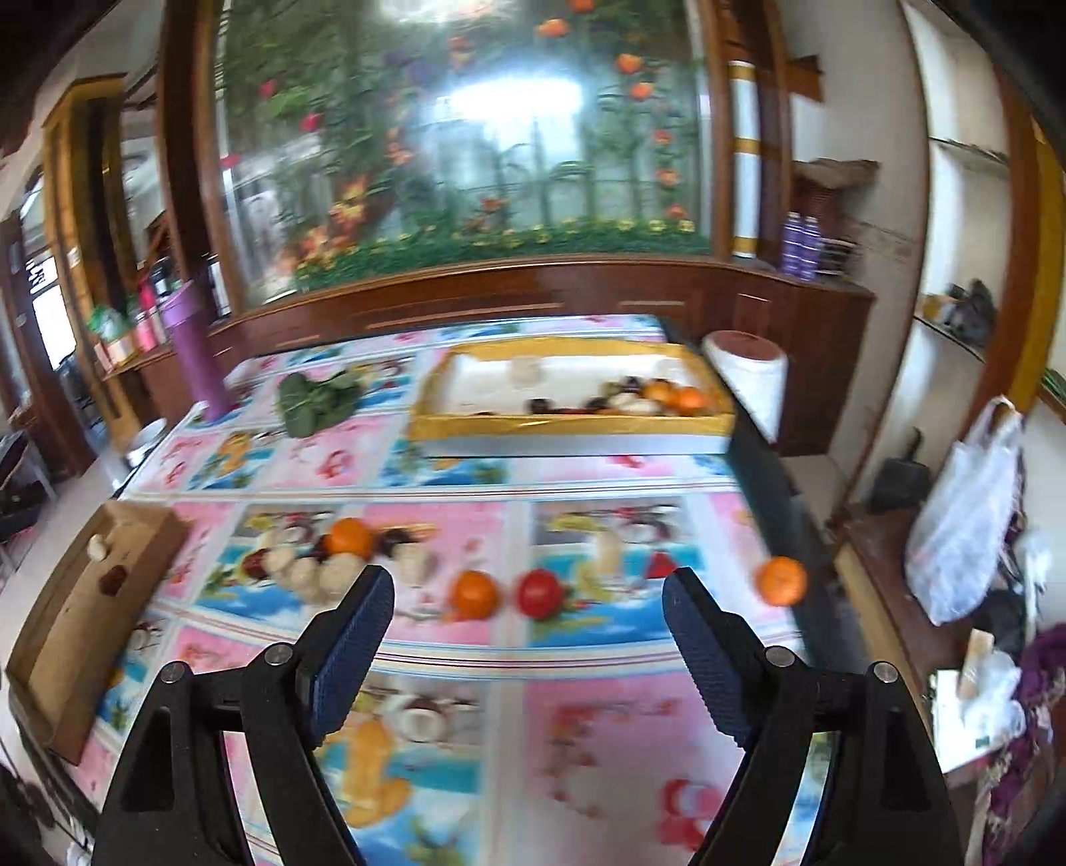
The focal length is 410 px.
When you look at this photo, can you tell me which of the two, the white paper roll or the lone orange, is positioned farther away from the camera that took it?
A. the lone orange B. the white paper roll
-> B
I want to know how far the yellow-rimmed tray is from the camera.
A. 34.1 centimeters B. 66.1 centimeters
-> A
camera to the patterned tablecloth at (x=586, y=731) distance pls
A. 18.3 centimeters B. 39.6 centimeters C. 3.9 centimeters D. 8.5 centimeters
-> A
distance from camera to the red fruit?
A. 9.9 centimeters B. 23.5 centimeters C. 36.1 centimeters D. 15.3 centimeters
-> B
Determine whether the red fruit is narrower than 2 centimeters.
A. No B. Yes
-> A
